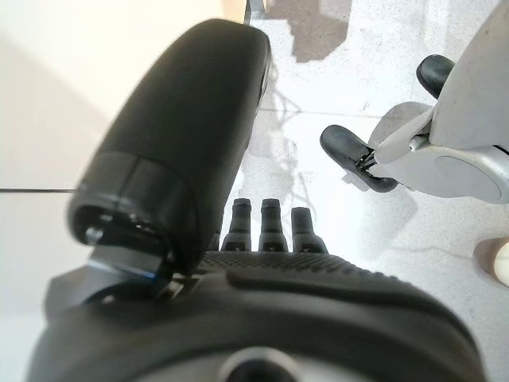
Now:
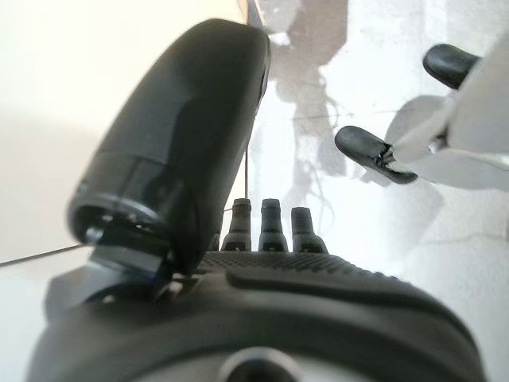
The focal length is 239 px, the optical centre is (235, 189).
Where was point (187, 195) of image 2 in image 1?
on the gripper
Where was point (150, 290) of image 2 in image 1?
on the gripper
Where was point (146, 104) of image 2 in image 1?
on the gripper
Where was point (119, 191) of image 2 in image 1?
on the gripper
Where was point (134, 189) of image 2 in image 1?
on the gripper
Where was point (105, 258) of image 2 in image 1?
on the gripper
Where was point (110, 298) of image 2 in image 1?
on the gripper
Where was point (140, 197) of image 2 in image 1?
on the gripper
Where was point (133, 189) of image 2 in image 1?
on the gripper
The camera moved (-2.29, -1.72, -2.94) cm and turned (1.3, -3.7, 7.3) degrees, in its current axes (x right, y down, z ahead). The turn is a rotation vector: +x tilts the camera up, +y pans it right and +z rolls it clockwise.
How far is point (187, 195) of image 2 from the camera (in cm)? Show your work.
Match in image 1: it moves with the camera, so can't triangulate
Depth by eye ≈ 5.3 cm
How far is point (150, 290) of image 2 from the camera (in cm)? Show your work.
Match in image 1: it moves with the camera, so can't triangulate
Depth by eye ≈ 5.4 cm
